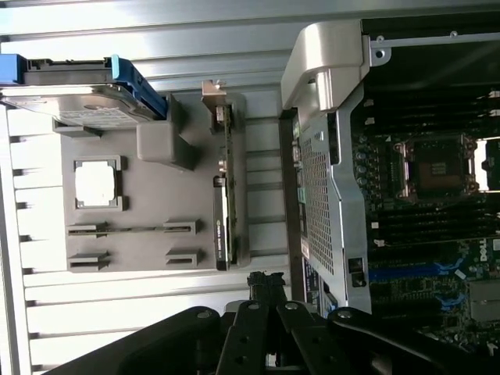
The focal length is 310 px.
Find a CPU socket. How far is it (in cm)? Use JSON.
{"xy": [436, 164], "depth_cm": 35.3}
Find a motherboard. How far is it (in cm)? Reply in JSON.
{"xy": [426, 146], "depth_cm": 35.2}
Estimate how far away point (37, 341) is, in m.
0.38
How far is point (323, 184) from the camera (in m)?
0.24
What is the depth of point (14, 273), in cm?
37.1
